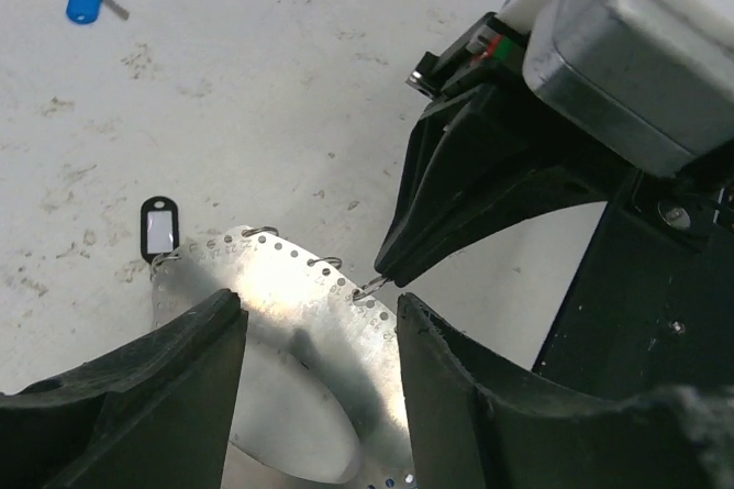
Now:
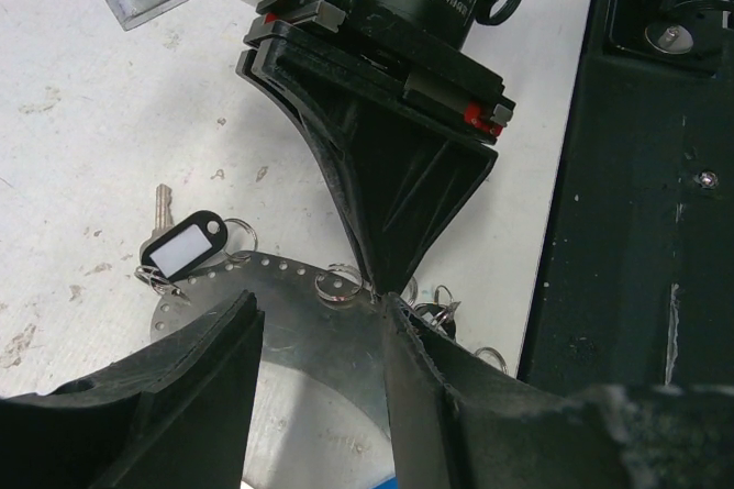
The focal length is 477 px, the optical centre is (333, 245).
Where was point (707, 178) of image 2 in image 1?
[677, 326]
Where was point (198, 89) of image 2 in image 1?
[319, 124]
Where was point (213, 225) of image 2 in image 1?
moved
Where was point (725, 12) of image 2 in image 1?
[717, 211]
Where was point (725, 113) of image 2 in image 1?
[701, 284]
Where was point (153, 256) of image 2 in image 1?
moved
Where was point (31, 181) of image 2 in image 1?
[173, 146]
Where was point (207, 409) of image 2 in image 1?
on the gripper
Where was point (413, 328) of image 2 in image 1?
on the gripper
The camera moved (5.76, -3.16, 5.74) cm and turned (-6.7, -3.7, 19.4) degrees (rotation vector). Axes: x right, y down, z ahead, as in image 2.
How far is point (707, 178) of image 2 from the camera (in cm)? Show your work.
In image 1: (677, 326)
Lens distortion: small
With the camera's turn undone = (677, 326) rotated by (6.7, 3.7, -19.4) degrees = (725, 143)
Shift in y = 143 - 178 = -35 px
Pixels from centre = 143 - 245 = -102 px
Depth = (focal length · move down - pixels from centre · move ahead) / shift = (477 · (-3.16) - (-102) · 5.74) / (-35) = (-1507.32 - (-585.48)) / (-35) = -921.84 / (-35) = 26.3 cm
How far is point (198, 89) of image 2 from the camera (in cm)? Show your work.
In image 1: (319, 124)
Lens distortion: small
With the camera's turn undone = (319, 124) rotated by (6.7, 3.7, -19.4) degrees = (299, 71)
Shift in x = 299 - 198 = 101 px
Pixels from centre = 299 - 333 = -34 px
Depth = (focal length · move right - pixels from centre · move ahead) / shift = (477 · 5.76 - (-34) · 5.74) / 101 = (2747.52 - (-195.16)) / 101 = 2942.68 / 101 = 29.1 cm
